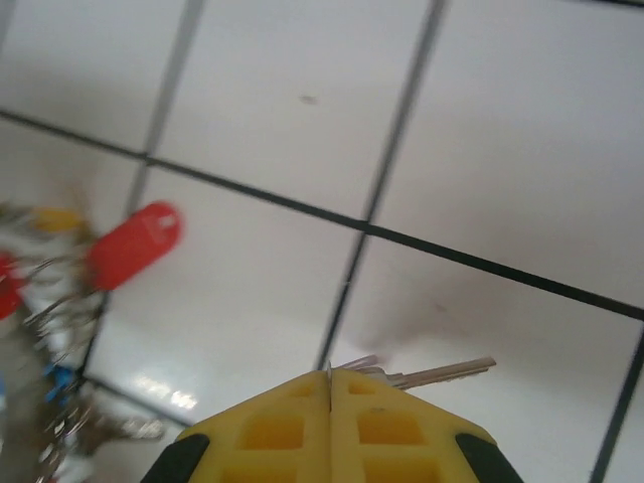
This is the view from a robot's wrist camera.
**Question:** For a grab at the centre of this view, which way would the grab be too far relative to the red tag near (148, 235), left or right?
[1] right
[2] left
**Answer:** 1

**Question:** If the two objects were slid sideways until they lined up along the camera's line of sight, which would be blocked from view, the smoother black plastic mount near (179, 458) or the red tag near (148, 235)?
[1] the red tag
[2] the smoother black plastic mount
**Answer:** 1

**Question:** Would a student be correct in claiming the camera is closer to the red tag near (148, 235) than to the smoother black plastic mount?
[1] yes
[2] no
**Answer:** 2

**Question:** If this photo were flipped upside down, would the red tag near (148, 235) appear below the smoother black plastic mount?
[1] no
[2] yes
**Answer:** 2

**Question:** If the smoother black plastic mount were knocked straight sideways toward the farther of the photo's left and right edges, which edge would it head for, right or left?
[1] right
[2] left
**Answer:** 1

